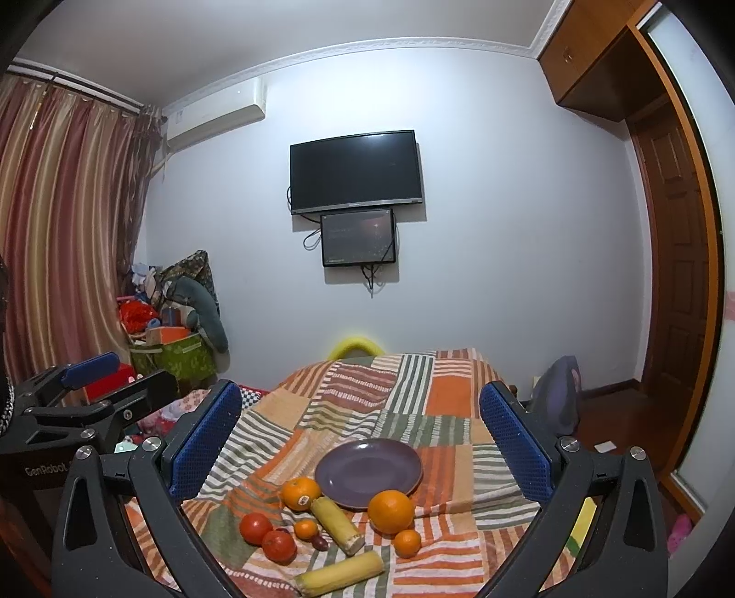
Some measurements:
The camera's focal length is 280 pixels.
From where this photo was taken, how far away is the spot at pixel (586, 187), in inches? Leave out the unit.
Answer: 50.4
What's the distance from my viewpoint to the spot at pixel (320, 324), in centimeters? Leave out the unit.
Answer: 165.4
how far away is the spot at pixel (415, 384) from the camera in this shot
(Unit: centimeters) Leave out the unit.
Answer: 77.9
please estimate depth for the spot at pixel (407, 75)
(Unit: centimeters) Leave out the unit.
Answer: 137.2
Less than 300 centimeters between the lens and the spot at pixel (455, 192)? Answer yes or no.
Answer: Yes
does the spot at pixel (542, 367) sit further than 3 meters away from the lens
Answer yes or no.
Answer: No
